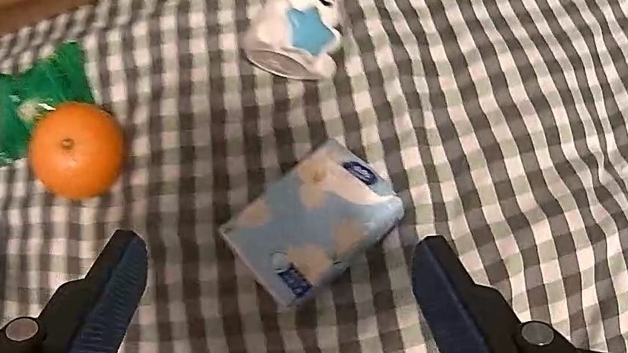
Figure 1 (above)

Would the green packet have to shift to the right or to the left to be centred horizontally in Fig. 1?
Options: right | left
right
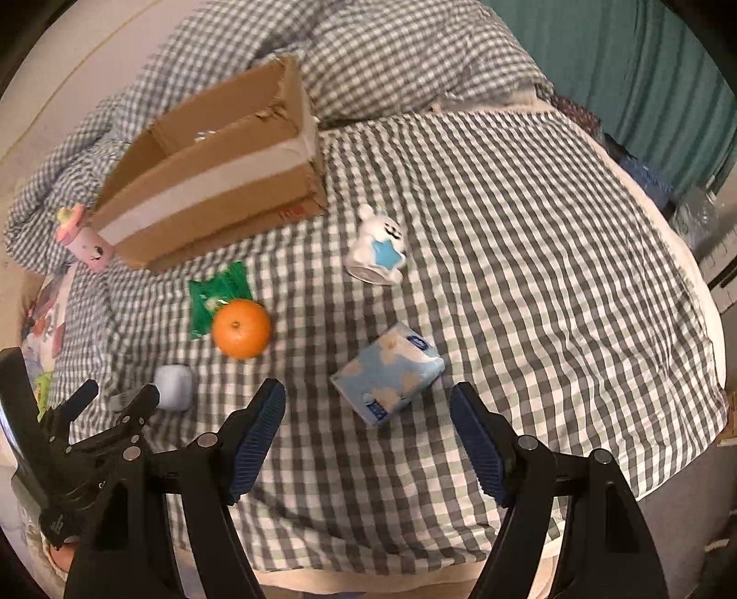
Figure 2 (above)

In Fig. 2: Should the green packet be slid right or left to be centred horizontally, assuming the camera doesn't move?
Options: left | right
right
